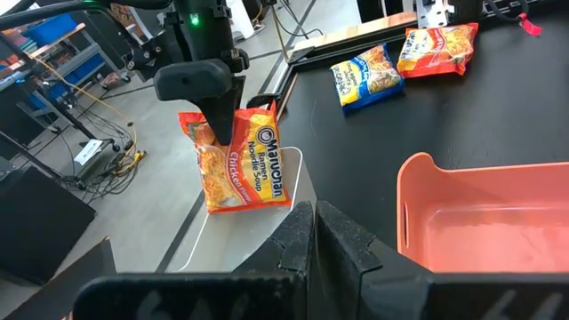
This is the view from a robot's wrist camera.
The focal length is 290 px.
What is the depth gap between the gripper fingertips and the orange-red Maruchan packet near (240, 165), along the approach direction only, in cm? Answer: 21.2 centimeters or so.
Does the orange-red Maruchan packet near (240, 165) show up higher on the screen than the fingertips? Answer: Yes.
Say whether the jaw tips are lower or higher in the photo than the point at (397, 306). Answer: In the photo, the jaw tips appear higher than the point at (397, 306).
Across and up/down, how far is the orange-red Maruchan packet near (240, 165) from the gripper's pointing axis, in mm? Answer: The in-plane displacement from the gripper axis to the orange-red Maruchan packet near (240, 165) amounts to 64 millimeters left and 61 millimeters down.
